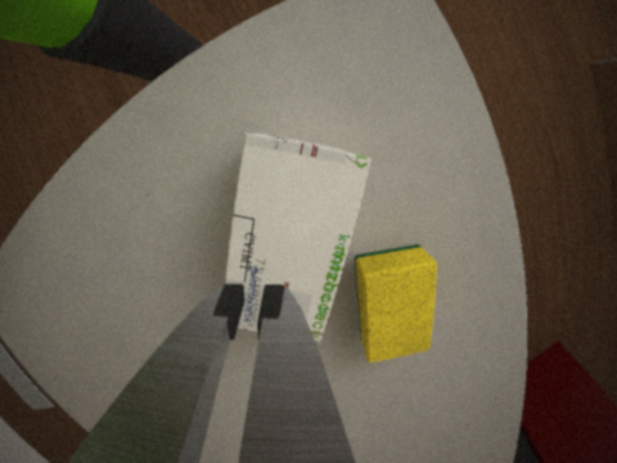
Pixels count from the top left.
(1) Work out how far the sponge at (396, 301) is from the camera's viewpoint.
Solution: That's 20.3 cm.
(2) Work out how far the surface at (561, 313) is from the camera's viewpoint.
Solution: That's 105.3 cm.
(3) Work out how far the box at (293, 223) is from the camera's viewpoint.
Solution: That's 16.1 cm.
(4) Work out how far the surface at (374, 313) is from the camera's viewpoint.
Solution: That's 20.5 cm.
